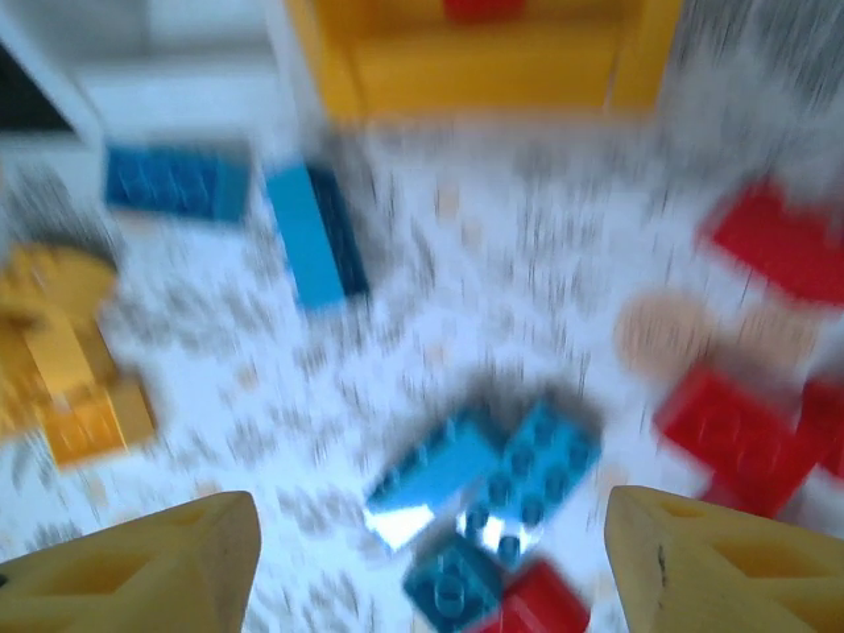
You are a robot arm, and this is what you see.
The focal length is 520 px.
Prompt: gripper left of the red lego near (x=786, y=243)?
a) Yes b) No
Response: a) Yes

Prompt: In the image, to move the small blue brick near (x=549, y=454) to the red lego near (x=786, y=243), is the direction down or up?
a) down b) up
Response: b) up

Prompt: Which way, left or right, should the small blue brick near (x=549, y=454) be dragged across the image to reach the red lego near (x=786, y=243)?
a) left b) right
Response: b) right

Prompt: gripper goes 20cm forward, fingertips short of the small blue brick near (x=549, y=454)?
a) No b) Yes
Response: a) No

